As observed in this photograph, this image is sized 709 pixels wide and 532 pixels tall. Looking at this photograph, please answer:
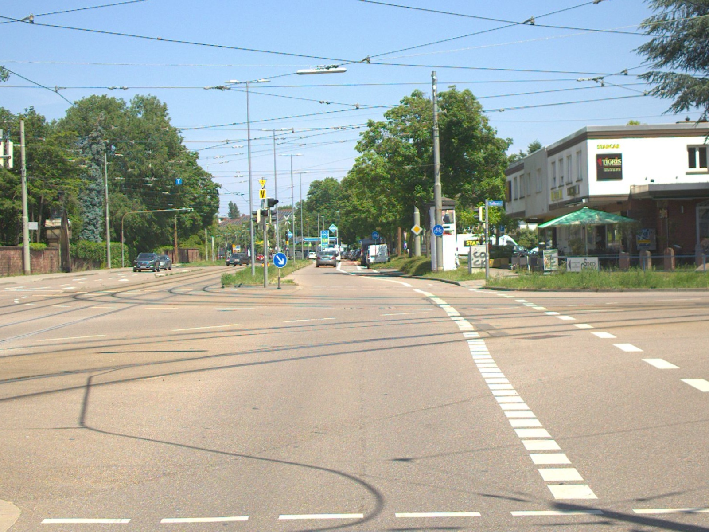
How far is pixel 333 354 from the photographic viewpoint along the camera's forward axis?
21268 millimetres

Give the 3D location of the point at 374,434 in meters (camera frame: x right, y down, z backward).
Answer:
(0.16, 1.35, -12.19)

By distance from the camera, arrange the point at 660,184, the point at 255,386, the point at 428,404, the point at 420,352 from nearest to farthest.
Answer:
1. the point at 428,404
2. the point at 255,386
3. the point at 420,352
4. the point at 660,184

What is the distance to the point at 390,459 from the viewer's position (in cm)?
1090

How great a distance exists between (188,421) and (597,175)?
6262cm

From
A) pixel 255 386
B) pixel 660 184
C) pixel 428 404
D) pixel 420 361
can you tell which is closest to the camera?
pixel 428 404

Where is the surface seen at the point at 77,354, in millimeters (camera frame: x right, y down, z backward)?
(-4071, 1284, -22259)

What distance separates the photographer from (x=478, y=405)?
14427mm

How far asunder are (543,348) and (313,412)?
27.4 feet

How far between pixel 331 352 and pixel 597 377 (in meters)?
5.53

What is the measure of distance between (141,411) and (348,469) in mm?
4146

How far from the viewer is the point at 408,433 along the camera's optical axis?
12349 millimetres

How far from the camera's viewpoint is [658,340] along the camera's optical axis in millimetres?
22826

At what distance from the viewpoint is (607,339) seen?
76.1 feet

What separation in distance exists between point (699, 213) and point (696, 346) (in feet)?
164

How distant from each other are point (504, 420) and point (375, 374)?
508 cm

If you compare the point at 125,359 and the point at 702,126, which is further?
the point at 702,126

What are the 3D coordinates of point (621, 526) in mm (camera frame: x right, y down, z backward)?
(1451, 1404, -8265)

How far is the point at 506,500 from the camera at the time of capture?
918cm

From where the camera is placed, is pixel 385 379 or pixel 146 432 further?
pixel 385 379

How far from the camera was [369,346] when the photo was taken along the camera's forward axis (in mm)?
22552

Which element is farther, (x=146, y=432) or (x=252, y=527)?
(x=146, y=432)

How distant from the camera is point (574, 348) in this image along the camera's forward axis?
70.7 feet
